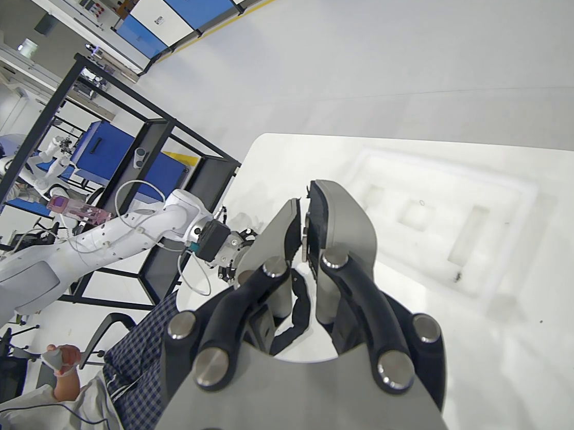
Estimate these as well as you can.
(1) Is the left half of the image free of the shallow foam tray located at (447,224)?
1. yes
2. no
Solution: 1
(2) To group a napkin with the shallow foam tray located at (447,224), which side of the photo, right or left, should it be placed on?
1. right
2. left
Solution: 1
